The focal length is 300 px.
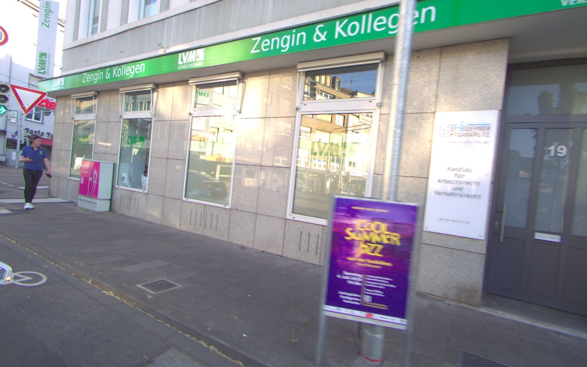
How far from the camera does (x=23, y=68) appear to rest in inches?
1218

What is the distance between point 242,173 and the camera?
231 inches

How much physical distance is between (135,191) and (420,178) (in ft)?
22.2

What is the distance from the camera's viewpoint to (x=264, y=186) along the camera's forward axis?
18.3 ft

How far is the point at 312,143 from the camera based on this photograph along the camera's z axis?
17.4 feet

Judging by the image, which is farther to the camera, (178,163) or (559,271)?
(178,163)

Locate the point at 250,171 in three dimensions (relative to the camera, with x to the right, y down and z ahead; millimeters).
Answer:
(-853, -376, 5768)

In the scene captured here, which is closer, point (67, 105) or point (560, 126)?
point (560, 126)

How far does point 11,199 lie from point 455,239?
1147 cm

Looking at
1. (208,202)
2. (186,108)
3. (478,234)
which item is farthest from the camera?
(186,108)

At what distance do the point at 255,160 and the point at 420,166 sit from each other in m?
2.94

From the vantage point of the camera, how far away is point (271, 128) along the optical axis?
5.53m

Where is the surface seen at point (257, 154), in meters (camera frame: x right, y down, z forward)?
(-0.70, -0.67, 5.70)

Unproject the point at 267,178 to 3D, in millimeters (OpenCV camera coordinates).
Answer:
(-505, -243, 5551)

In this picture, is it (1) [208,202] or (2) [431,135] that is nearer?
(2) [431,135]

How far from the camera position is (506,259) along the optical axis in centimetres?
423

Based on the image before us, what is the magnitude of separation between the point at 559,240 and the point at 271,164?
4339mm

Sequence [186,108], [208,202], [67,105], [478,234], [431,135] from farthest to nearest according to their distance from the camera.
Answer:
[67,105]
[186,108]
[208,202]
[431,135]
[478,234]

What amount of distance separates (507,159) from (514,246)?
3.84 feet

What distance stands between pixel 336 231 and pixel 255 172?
6.31 ft

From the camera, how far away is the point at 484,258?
148 inches

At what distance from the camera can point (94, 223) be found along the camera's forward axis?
6636mm

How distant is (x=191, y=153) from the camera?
22.1ft
